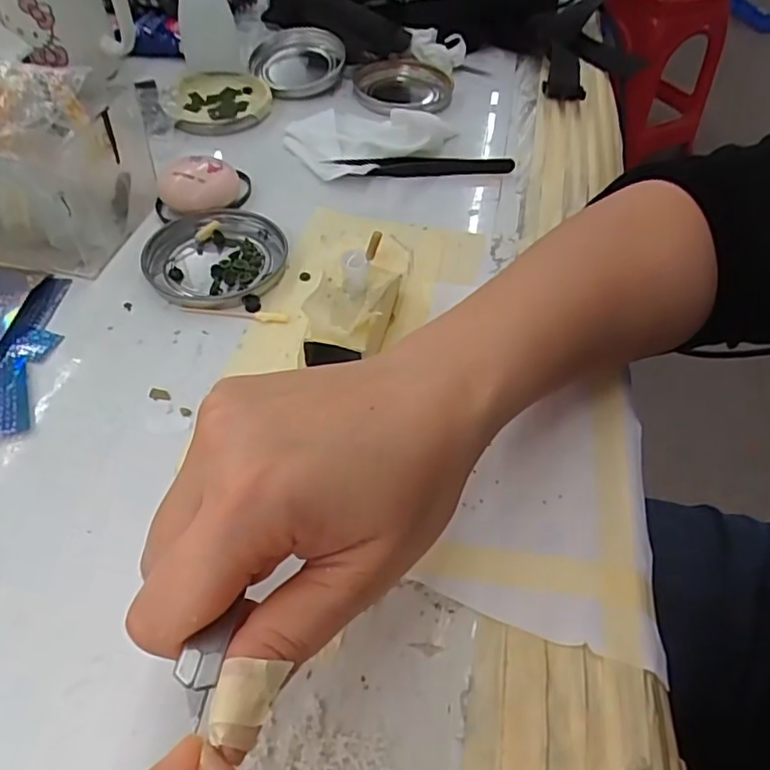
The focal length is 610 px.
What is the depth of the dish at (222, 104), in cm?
46.4
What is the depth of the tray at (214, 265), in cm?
35.0
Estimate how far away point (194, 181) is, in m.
0.37
